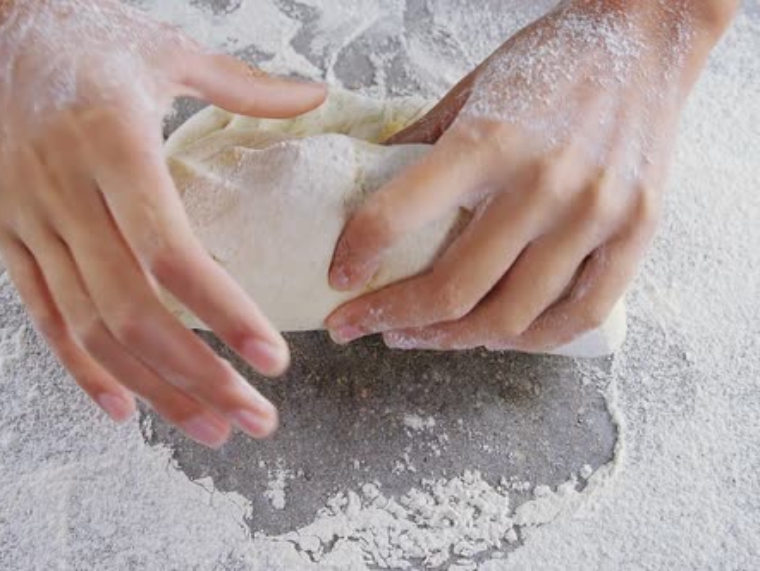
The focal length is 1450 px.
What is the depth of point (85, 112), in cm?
43.7
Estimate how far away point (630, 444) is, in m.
0.501
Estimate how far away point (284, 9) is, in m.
0.582
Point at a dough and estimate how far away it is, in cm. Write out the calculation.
Location: (308, 205)
Endpoints: (167, 153), (625, 319)
Size in pixels = sqrt((625 - 167)**2 + (319 - 153)**2) = 487 px
Physical size ~ 15.5 cm
Depth = focal length * physical size / size in pixels = 1450 * 15.5 / 487 = 46.1 cm
